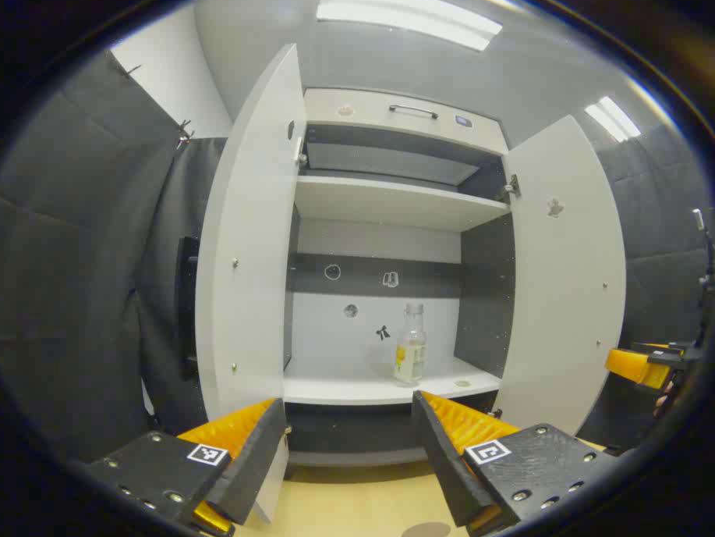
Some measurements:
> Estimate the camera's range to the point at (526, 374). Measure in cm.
~37.7 cm.
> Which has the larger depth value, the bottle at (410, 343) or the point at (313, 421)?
The point at (313, 421).
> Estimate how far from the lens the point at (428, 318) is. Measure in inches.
~28.5 in.
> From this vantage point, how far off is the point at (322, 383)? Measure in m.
~0.485 m.
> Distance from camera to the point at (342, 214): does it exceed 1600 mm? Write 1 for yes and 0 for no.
0
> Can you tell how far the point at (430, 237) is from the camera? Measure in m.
~0.746 m.
